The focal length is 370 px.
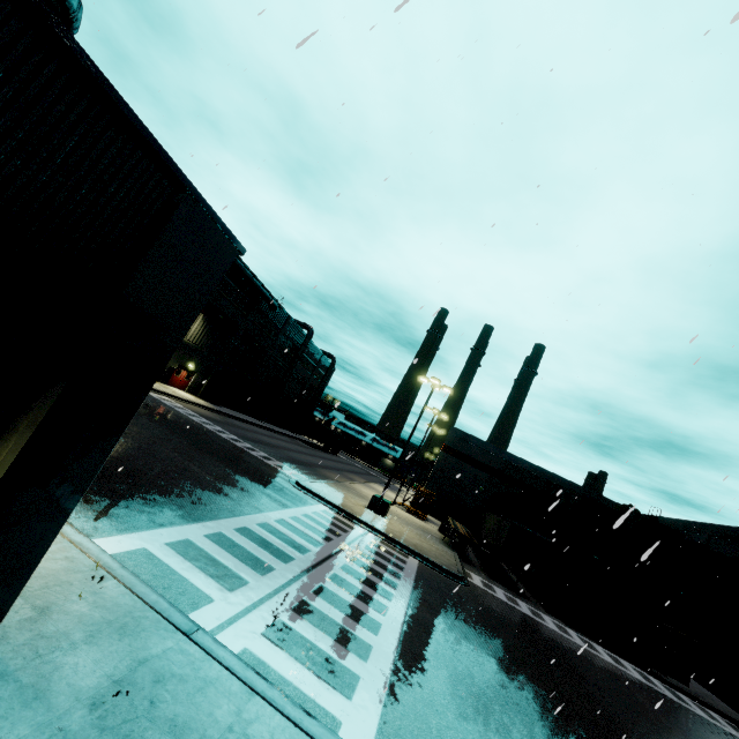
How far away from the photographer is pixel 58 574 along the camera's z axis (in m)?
5.16

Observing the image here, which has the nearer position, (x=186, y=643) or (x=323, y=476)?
(x=186, y=643)

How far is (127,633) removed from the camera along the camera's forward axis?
15.7ft

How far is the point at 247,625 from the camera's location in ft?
21.9

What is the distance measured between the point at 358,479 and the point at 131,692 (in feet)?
141

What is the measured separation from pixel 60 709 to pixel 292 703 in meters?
2.73

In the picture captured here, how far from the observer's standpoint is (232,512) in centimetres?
1198

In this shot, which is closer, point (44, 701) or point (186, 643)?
point (44, 701)

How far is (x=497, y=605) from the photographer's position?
18.0 m

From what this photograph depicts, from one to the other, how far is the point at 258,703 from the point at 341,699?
76.8 inches

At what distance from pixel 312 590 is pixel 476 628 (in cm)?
723

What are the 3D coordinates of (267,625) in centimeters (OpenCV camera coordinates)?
(-193, 482, 696)

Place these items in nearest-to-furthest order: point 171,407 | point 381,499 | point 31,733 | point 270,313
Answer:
1. point 31,733
2. point 381,499
3. point 171,407
4. point 270,313

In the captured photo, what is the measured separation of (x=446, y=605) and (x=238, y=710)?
1135cm

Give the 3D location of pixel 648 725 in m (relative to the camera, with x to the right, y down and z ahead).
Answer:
(9.23, 11.79, 12.23)

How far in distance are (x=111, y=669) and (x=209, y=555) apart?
4393 millimetres

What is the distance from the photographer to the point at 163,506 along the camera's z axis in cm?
976

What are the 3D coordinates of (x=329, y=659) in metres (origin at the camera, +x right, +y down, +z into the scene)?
(-0.75, 5.43, 6.91)

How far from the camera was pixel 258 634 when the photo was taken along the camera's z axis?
21.6 feet

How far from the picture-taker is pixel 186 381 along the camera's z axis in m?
39.3

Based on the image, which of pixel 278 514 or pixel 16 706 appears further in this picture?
pixel 278 514

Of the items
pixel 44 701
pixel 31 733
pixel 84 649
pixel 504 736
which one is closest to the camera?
pixel 31 733

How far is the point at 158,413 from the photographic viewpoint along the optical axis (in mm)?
21812
